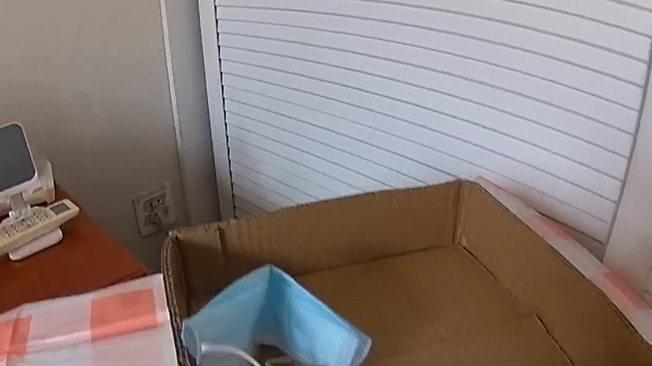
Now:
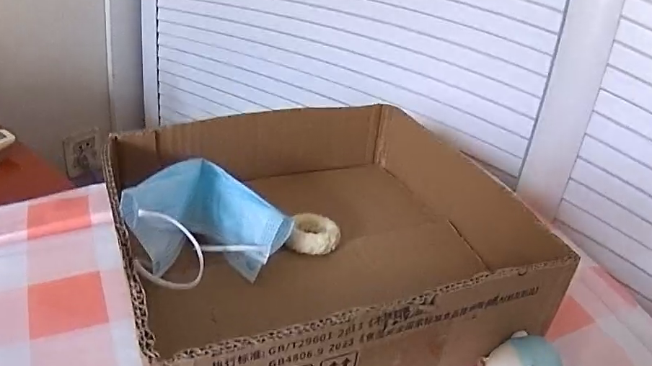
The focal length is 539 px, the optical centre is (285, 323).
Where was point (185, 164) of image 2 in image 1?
[252, 277]
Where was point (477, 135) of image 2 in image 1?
[561, 198]
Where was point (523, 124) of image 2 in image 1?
[610, 186]
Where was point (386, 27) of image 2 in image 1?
[460, 82]
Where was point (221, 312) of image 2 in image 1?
out of view
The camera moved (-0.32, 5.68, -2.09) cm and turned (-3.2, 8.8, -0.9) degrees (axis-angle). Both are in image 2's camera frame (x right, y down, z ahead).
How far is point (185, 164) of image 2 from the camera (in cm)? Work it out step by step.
Same point in image 1: (252, 277)
Lens distortion: too large to triangulate
Estimated depth ≈ 33.4 cm
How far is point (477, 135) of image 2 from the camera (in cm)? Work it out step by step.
Same point in image 1: (561, 198)
Lens distortion: too large to triangulate
Estimated depth ≈ 56.1 cm
